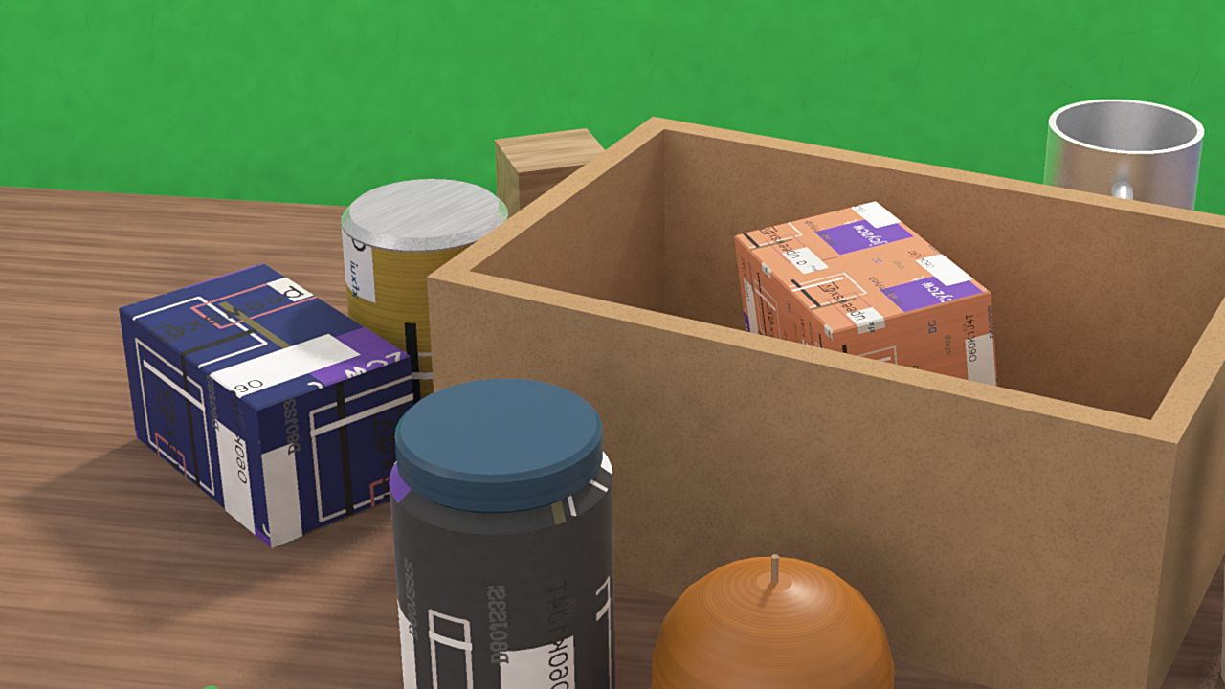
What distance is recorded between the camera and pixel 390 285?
0.885 metres

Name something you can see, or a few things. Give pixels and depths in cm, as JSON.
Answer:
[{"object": "box", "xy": [267, 400], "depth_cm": 83.7}]

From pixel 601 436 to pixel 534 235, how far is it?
0.190 metres

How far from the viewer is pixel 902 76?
133.8cm

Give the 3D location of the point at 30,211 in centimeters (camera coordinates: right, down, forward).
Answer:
(-33.8, -7.8, 118.8)

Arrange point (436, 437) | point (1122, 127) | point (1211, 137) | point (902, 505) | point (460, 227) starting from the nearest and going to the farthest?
point (436, 437) → point (902, 505) → point (460, 227) → point (1122, 127) → point (1211, 137)

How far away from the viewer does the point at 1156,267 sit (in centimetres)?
87.2

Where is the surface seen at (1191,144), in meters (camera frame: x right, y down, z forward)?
(0.278, -0.096, 0.982)

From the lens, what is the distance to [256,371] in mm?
860

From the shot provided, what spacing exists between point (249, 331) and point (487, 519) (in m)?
0.256

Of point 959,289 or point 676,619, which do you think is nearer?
point 676,619

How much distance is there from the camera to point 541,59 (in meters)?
1.377

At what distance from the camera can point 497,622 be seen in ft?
2.259

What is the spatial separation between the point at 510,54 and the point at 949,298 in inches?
25.40

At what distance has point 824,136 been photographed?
136.7 centimetres

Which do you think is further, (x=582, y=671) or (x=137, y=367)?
(x=137, y=367)

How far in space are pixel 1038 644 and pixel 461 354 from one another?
253 millimetres

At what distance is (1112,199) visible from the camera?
0.878 meters
